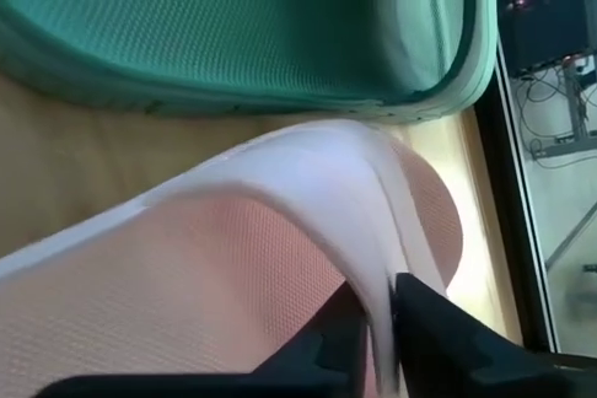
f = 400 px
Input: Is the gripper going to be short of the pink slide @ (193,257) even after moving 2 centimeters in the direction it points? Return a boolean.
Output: False
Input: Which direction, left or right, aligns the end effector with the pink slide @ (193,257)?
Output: left
